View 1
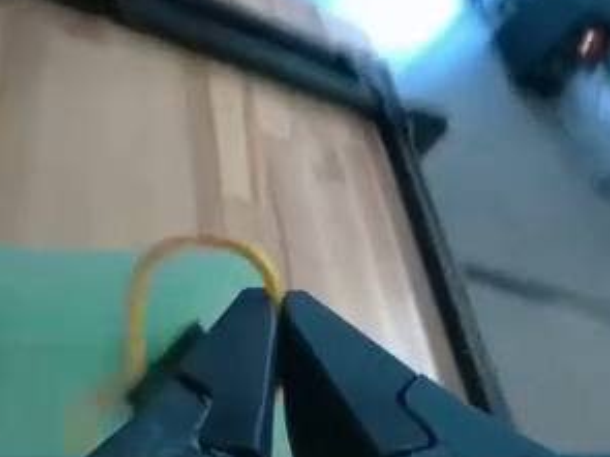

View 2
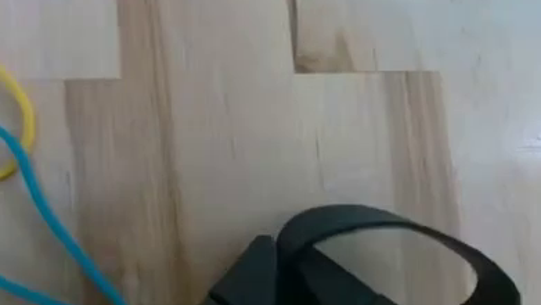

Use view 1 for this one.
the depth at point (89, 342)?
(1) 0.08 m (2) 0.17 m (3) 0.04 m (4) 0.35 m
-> 4
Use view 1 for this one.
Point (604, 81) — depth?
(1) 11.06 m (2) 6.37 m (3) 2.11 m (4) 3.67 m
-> 4
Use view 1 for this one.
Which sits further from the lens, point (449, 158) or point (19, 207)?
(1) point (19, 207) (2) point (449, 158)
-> 2
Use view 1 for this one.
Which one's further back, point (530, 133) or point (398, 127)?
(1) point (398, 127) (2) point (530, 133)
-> 2
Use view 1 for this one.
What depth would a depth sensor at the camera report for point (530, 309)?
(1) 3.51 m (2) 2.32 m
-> 2
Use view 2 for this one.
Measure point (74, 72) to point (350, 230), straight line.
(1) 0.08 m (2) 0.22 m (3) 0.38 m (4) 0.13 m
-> 1
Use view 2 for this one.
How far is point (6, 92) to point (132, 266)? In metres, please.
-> 0.05 m
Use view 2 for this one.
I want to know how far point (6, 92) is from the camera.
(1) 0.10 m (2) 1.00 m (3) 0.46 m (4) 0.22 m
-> 1
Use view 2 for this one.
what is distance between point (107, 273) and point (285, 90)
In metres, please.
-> 0.06 m
